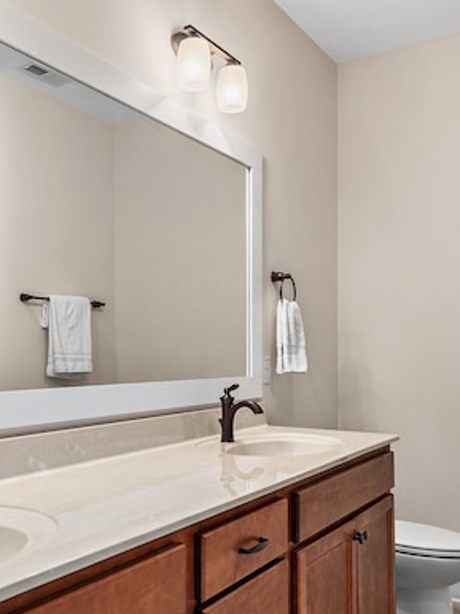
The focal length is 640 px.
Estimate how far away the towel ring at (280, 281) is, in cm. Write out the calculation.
Opposite edges: (277, 271), (293, 300)
Physical span ≈ 13.9 cm
Span in pixels = √((293 − 277)² + (300 − 271)²) = 33 px
Depth = focal length × physical span ÷ span in pixels = 640 × 13.9 ÷ 33 = 269.6 cm
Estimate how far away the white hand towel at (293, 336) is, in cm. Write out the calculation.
Opposite edges: (292, 299), (292, 373)
Physical span ≈ 29.5 cm
Span in pixels = 373 − 299 = 74 px
Depth = focal length × physical span ÷ span in pixels = 640 × 29.5 ÷ 74 = 255.1 cm
